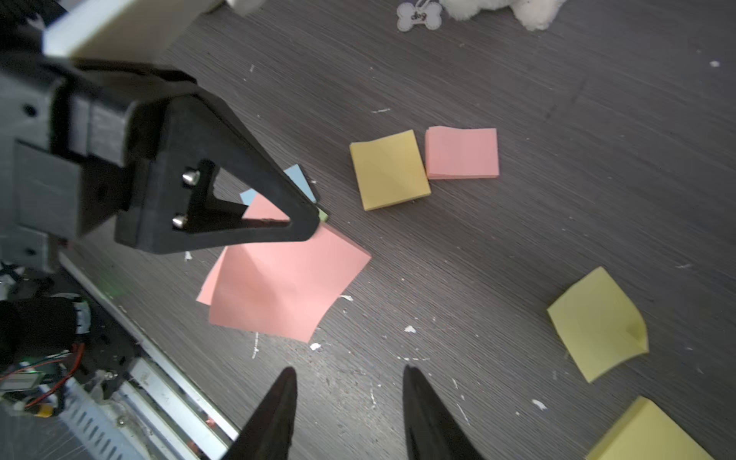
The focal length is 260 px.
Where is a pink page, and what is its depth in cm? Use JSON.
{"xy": [461, 152], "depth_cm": 28.1}
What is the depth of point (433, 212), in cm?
28.8
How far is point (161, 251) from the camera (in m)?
0.119
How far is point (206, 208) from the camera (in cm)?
13.9
